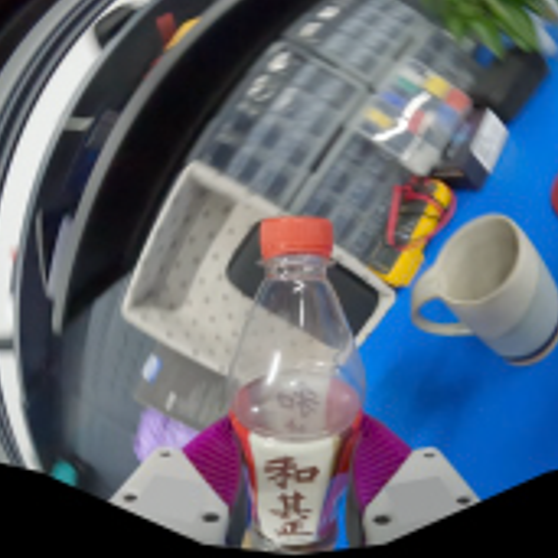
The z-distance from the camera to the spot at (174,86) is 307mm.
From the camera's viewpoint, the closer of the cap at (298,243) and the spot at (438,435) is the cap at (298,243).
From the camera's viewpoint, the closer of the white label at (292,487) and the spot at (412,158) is the white label at (292,487).
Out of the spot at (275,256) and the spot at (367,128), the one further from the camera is the spot at (367,128).
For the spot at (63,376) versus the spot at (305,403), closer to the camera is the spot at (305,403).
